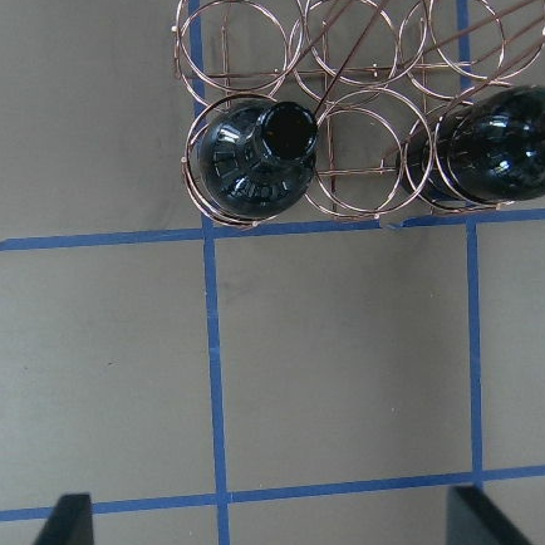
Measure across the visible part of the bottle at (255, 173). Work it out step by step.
Real size ≈ 7.2 cm
Opposite edges: (252, 219), (261, 99)
Size in pixels = √((261 − 252)² + (219 − 99)²) = 120 px
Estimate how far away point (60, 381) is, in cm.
51.2
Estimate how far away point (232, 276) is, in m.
0.517
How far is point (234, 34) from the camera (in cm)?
50.5
